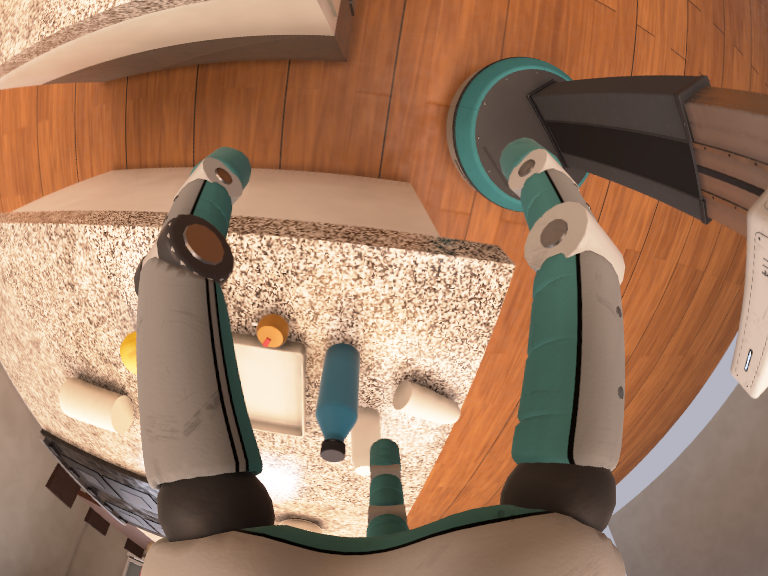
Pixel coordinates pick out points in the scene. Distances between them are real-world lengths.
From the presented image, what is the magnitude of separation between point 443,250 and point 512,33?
3.938 feet

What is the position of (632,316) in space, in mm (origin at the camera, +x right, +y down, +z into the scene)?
(1625, 186, 1697)

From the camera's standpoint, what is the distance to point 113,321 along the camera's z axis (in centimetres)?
50.3

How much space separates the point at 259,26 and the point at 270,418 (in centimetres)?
92.7

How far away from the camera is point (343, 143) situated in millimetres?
1219

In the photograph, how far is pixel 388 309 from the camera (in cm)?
50.1

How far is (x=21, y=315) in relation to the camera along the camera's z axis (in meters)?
0.49

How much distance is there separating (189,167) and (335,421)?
135.4cm

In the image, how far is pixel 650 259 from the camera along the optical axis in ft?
4.92

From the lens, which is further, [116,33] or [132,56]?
[132,56]

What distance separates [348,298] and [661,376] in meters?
3.02

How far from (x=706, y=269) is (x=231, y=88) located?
10.153 ft

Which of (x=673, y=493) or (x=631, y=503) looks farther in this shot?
(x=631, y=503)

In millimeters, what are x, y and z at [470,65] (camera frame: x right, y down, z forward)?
(346, -891, 1064)

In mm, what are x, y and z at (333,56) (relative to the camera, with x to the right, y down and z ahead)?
(-182, -835, 962)

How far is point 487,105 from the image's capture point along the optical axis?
0.93 metres

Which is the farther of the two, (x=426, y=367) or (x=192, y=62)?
(x=192, y=62)

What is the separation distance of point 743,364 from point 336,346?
0.67 meters

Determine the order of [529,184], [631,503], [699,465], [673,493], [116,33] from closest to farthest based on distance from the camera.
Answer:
[529,184]
[116,33]
[699,465]
[673,493]
[631,503]

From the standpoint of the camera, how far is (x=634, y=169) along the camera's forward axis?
61.9 centimetres

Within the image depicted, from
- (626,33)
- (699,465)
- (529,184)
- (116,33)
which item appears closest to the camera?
(529,184)

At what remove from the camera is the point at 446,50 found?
1035 mm

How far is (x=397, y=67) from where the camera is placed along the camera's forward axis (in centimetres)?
107.2
